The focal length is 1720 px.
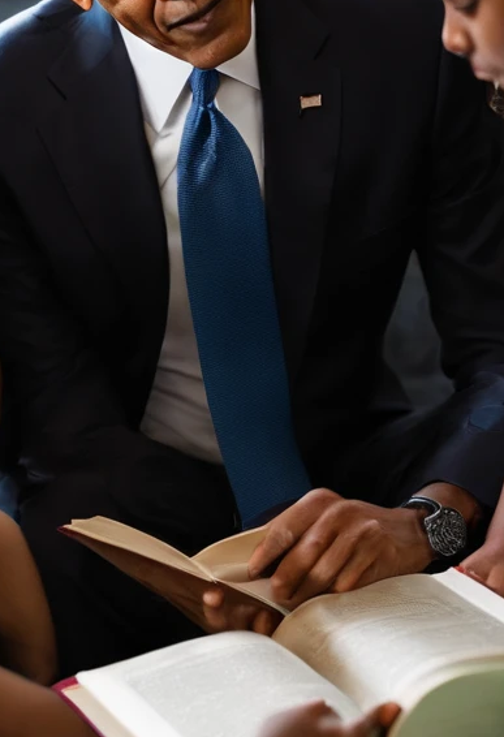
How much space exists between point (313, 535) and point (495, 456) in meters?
0.33

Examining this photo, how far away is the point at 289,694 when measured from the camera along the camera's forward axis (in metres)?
1.32

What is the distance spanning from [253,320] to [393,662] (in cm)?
70

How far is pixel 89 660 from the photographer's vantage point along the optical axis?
184cm

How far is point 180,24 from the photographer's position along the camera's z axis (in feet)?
5.99

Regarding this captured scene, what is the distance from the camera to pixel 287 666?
1375mm

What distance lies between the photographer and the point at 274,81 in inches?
77.8

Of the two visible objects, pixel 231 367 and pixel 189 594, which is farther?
pixel 231 367

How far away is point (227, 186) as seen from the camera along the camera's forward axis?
194 cm

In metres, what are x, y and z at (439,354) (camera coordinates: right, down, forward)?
(0.26, -0.02, 2.38)

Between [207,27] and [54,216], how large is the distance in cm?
32

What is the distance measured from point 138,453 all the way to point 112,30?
506 mm

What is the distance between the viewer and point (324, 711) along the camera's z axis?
4.14 feet

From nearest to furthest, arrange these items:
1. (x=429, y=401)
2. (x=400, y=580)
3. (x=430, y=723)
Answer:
1. (x=430, y=723)
2. (x=400, y=580)
3. (x=429, y=401)

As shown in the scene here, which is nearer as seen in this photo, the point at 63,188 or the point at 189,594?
the point at 189,594

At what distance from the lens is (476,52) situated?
136 centimetres

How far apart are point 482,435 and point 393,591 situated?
0.38 meters

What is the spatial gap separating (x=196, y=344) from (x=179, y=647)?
2.23 ft

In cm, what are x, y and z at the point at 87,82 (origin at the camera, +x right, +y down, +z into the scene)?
(-19, -34, 201)

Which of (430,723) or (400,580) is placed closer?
(430,723)

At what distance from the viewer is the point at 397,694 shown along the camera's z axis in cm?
128

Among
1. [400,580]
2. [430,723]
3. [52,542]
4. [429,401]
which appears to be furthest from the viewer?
[429,401]

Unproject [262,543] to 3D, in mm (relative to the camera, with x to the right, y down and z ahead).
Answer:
(9, 161, 1599)
